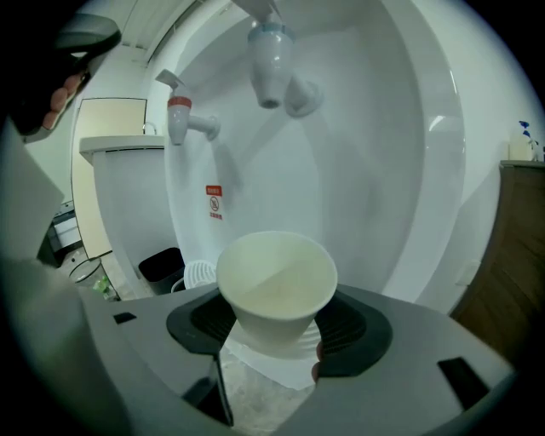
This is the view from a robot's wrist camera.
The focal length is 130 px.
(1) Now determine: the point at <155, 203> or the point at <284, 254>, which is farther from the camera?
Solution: point at <155, 203>
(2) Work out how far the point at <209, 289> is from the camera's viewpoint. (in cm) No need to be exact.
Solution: 7
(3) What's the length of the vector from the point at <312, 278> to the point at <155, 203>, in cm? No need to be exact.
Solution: 70
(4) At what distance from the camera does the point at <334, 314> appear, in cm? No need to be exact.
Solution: 6
